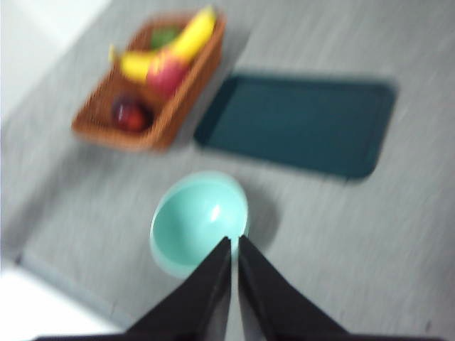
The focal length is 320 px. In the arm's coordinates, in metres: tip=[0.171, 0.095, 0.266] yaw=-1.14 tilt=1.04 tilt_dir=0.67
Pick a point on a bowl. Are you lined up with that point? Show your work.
Bowl: pixel (202, 209)
Spot straight below the gripper: (330, 340)
Offset right in the image: about -0.134 m
Offset up in the image: about 0.158 m
Image right, in the arm's axes = (cos(yaw), sin(yaw)) = (cos(-1.14), sin(-1.14)) = (0.418, -0.909)
Image up, in the arm's axes = (-sin(yaw), cos(yaw)) = (0.909, 0.418)
Move = offset right * image right + offset up * image up = -0.134 * (0.418, -0.909) + 0.158 * (0.909, 0.418) = (0.088, 0.188) m
Goal = tip + move = (0.171, 0.095) + (0.088, 0.188) = (0.259, 0.283) m
Distance to move = sqrt(0.088^2 + 0.188^2) = 0.208 m
Lined up (within 0.02 m)? 0.208 >= 0.02, so no
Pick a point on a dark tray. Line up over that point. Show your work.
Dark tray: pixel (324, 126)
Spot straight below the gripper: (330, 340)
Offset right in the image: about 0.038 m
Offset up in the image: about 0.251 m
Image right, in the arm's axes = (cos(yaw), sin(yaw)) = (cos(-1.14), sin(-1.14)) = (0.418, -0.909)
Image up, in the arm's axes = (-sin(yaw), cos(yaw)) = (0.909, 0.418)
Move = offset right * image right + offset up * image up = 0.038 * (0.418, -0.909) + 0.251 * (0.909, 0.418) = (0.244, 0.070) m
Goal = tip + move = (0.171, 0.095) + (0.244, 0.070) = (0.415, 0.165) m
Distance to move = sqrt(0.244^2 + 0.070^2) = 0.254 m
Lined up before moving (within 0.02 m)? 0.254 >= 0.02, so no
